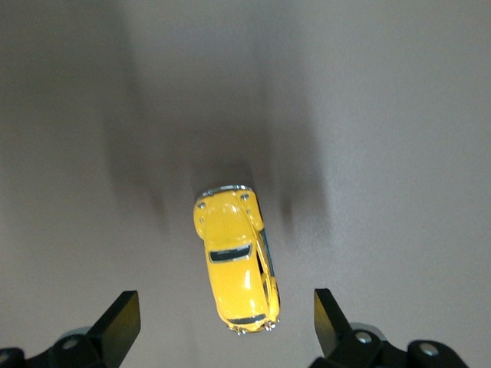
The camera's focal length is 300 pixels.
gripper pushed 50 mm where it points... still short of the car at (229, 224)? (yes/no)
no
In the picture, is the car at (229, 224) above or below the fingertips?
above
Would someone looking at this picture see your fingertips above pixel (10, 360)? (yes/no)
yes
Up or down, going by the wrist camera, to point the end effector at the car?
up
